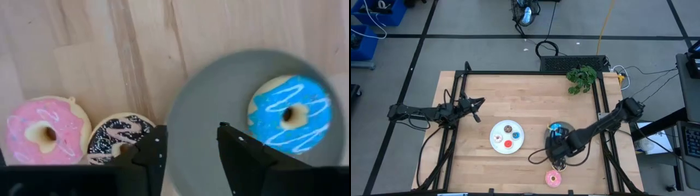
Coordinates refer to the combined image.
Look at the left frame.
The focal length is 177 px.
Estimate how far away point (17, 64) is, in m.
0.195
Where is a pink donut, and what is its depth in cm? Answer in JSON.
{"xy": [40, 130], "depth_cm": 18.0}
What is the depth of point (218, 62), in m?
0.198
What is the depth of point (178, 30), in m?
0.196
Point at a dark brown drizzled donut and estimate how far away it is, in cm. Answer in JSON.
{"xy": [118, 135], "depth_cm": 17.8}
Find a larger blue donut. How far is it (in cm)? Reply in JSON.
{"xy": [288, 111], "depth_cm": 19.2}
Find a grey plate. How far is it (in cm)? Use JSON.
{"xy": [219, 109], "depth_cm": 20.3}
